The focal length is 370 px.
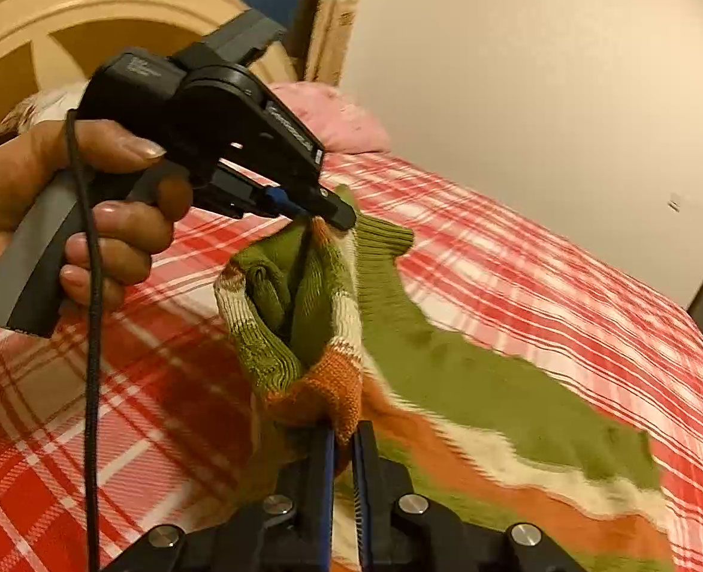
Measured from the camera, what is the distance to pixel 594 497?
0.582 feet

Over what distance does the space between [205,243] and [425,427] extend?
11.42 inches

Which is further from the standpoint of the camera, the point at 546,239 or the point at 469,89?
the point at 469,89

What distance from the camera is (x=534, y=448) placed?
210 millimetres

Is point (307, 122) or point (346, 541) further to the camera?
point (307, 122)

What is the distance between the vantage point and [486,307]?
1.360ft

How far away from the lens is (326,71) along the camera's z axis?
59.92 inches

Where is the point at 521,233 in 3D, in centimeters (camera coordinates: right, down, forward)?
(43.1, -14.4, 86.3)

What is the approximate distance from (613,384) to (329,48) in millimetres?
1693

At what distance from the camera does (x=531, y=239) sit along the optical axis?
0.84 metres

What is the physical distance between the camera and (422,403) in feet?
0.73

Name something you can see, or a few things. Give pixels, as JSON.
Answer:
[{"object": "black cable", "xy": [91, 391]}]

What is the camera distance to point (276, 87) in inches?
43.29

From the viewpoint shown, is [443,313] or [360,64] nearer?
[443,313]

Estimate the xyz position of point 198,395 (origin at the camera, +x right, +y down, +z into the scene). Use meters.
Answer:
(-0.096, 0.066, 0.208)

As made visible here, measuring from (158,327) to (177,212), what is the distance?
0.437ft

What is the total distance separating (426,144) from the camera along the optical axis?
169.5cm

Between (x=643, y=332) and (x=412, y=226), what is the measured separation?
503mm
